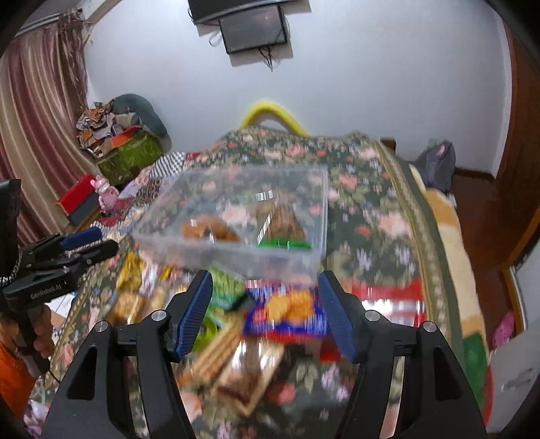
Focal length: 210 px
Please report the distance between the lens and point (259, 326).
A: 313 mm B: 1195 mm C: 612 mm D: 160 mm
D
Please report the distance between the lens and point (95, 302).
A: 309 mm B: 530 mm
A
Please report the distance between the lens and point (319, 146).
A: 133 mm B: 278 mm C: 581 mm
C
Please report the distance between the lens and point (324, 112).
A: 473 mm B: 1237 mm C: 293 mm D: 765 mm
B
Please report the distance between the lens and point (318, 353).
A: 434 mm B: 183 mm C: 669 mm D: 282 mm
B
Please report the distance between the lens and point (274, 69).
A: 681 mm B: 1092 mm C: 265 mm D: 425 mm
B
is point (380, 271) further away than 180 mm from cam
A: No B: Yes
B
